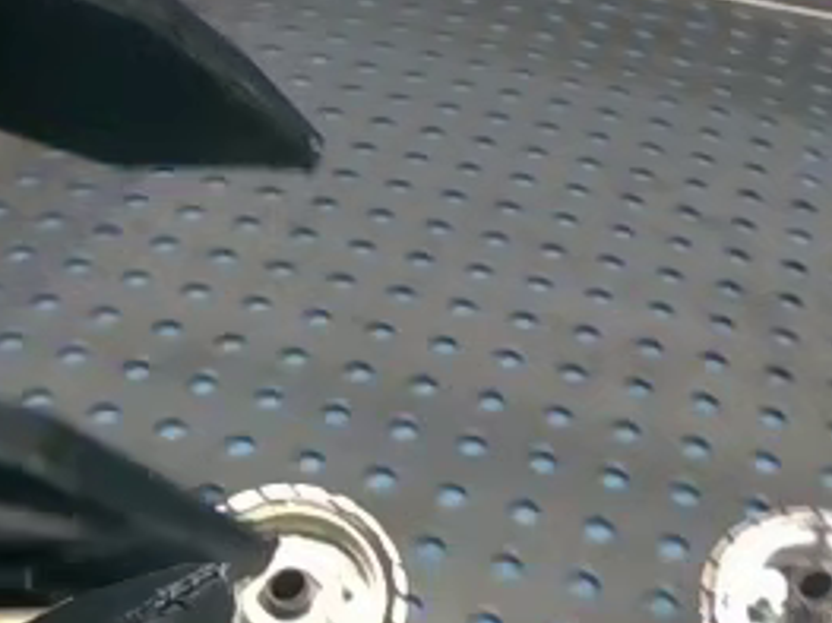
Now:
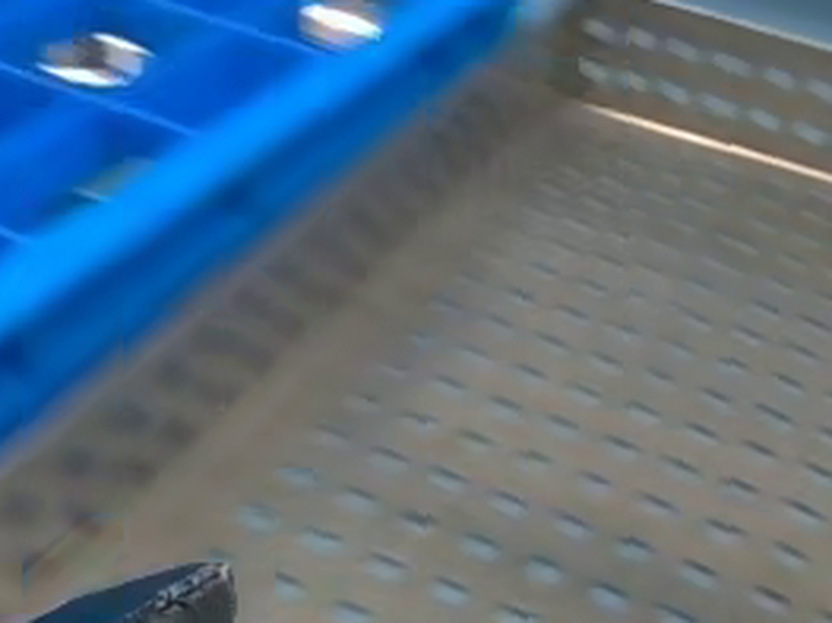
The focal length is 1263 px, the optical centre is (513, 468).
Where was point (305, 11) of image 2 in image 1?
out of view
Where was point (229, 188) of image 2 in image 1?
out of view
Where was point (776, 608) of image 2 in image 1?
[444, 290]
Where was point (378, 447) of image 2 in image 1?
[66, 201]
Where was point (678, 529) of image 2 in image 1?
[353, 238]
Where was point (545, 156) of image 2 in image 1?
out of view
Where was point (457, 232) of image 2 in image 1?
hidden
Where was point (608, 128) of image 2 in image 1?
out of view
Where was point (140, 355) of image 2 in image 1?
out of view
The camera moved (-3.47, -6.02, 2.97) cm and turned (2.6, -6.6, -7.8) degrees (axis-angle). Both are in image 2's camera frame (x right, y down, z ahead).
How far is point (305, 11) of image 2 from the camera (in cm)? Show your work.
Match in image 1: out of view, so can't triangulate
Depth by eye ≈ 39.4 cm
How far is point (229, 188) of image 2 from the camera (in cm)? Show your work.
Match in image 1: out of view, so can't triangulate
Depth by eye ≈ 27.9 cm
